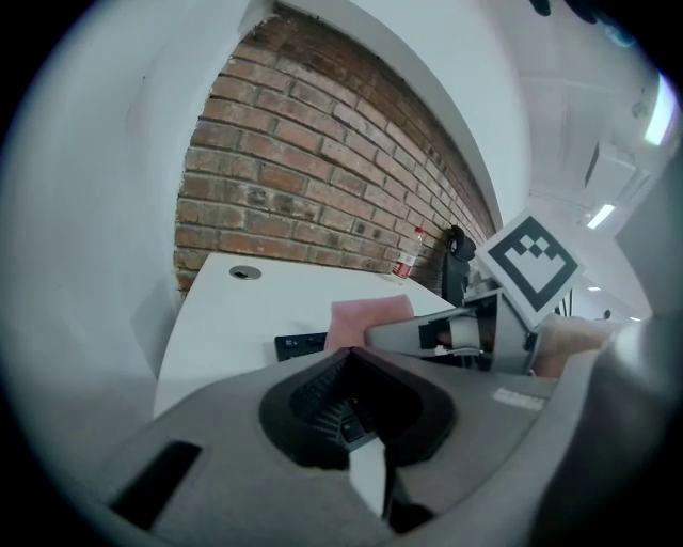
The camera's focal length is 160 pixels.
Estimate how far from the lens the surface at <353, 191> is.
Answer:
45.6 cm
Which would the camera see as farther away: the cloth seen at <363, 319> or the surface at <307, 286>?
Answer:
the surface at <307, 286>
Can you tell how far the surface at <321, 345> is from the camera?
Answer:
17.3 cm
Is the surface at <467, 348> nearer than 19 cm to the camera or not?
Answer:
yes
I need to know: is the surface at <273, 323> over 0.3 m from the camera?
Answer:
no
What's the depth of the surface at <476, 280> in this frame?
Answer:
12.1 cm
